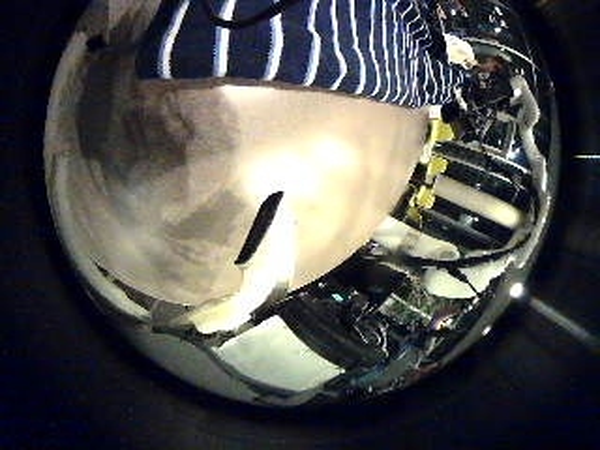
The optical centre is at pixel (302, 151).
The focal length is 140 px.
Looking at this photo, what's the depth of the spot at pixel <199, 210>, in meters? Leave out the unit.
0.077

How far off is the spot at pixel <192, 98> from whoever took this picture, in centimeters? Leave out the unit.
6.2

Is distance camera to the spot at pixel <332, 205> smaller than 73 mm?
No

